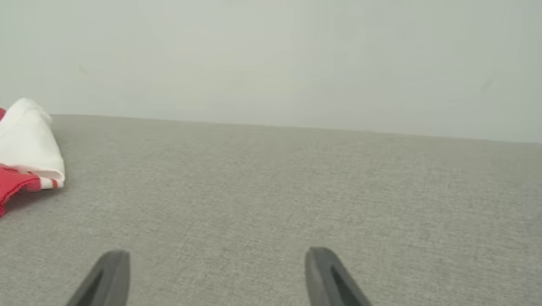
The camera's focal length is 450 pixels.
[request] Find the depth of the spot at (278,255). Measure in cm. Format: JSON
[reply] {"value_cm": 23.1}
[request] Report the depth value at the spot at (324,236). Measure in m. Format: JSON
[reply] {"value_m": 0.243}
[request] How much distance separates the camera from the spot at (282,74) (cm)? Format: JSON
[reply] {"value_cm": 57.2}
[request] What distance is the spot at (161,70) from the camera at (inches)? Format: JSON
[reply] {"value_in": 24.8}
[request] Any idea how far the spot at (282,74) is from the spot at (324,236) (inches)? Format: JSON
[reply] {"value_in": 14.1}
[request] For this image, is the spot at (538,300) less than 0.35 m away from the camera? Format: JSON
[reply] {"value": true}
